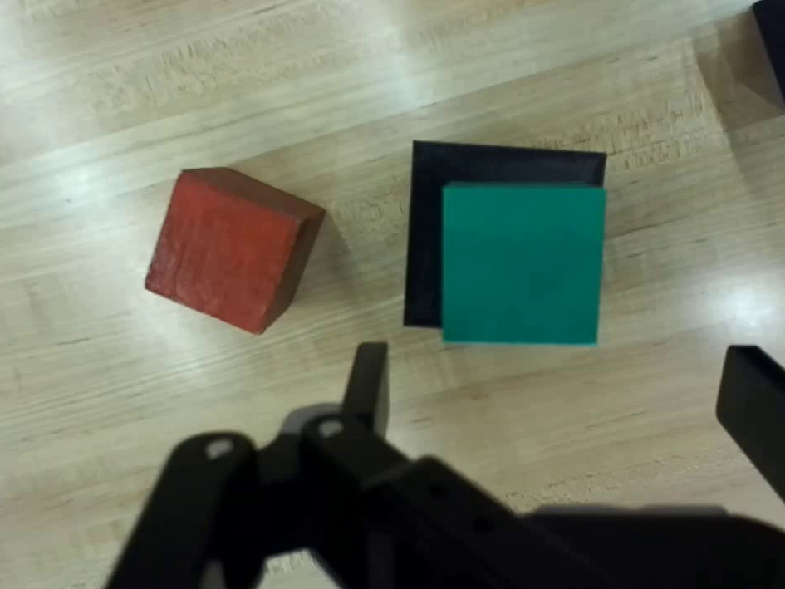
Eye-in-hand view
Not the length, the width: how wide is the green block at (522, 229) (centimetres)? 3.2
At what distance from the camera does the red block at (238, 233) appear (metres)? 0.234
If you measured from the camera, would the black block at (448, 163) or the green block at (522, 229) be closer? green block
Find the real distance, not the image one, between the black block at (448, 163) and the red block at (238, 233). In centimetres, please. 8.9
